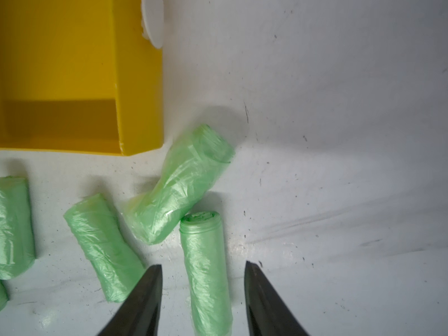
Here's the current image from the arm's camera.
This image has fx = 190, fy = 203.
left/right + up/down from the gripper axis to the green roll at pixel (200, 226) The in-plane displacement from the gripper axis to the green roll at pixel (200, 226) amounts to 0.3cm left and 2.5cm down.
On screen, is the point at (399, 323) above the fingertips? No.
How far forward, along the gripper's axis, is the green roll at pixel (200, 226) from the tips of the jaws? Depth-wise, along the approach, the green roll at pixel (200, 226) lies in front of the fingers by 6.0cm.
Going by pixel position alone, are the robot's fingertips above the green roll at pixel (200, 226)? No.
